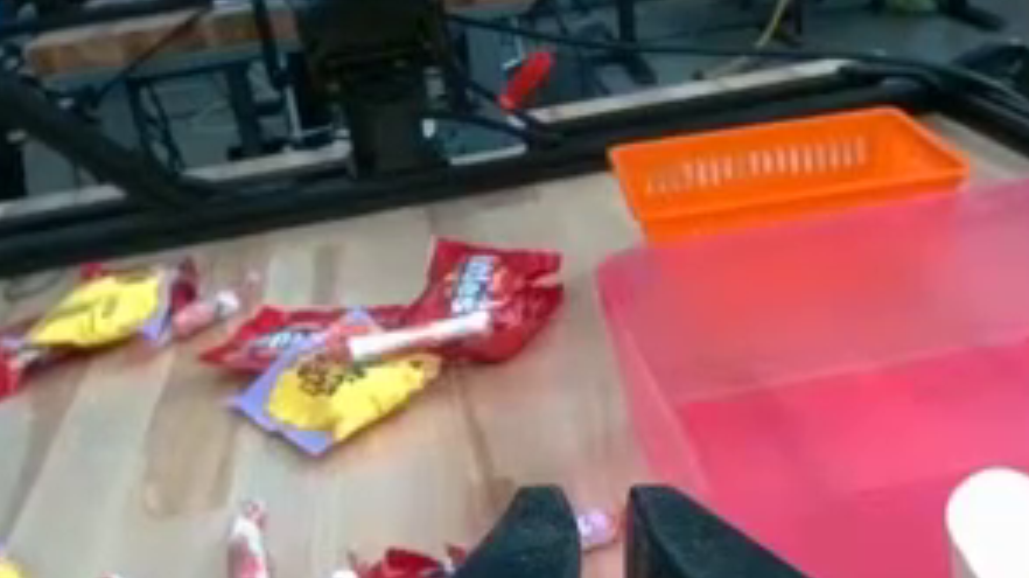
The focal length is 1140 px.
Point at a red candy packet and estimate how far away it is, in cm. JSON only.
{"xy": [477, 274], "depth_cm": 54.1}
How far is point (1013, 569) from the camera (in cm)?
22.5
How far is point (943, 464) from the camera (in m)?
0.397
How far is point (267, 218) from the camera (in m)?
0.733
